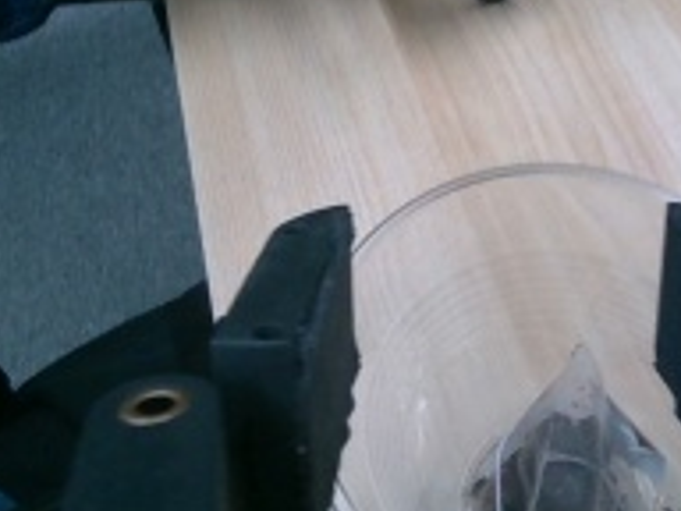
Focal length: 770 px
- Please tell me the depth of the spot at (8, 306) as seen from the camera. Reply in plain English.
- It's roughly 1119 mm from the lens.
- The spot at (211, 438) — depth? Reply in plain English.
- I'd say 67 mm.
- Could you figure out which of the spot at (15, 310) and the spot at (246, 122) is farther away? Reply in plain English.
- The spot at (15, 310), by depth.
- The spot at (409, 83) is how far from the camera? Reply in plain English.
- I'd say 269 mm.
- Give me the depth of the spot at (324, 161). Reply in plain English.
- Looks like 260 mm.
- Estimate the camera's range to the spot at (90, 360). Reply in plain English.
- 369 mm.
